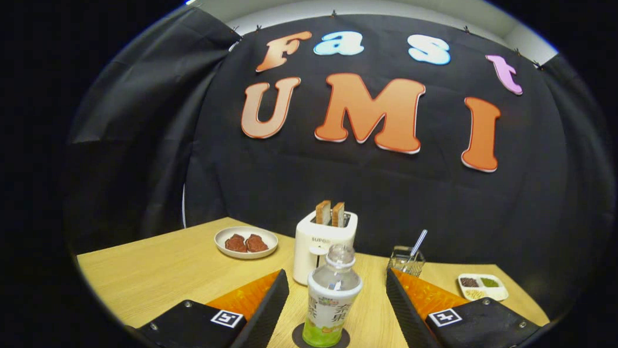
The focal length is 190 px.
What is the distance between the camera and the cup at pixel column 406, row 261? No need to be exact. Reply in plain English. Somewhere near 0.33 m.
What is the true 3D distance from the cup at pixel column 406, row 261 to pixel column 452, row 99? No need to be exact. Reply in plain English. Looks like 0.58 m.
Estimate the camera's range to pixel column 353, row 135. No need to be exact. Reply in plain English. The depth is 0.57 m.
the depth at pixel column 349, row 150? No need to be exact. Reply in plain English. Pixel column 349, row 150 sits about 0.58 m away.
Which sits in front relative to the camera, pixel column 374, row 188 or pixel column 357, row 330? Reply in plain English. Pixel column 357, row 330 is closer to the camera.
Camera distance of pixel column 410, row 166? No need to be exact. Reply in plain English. Somewhere near 0.50 m.
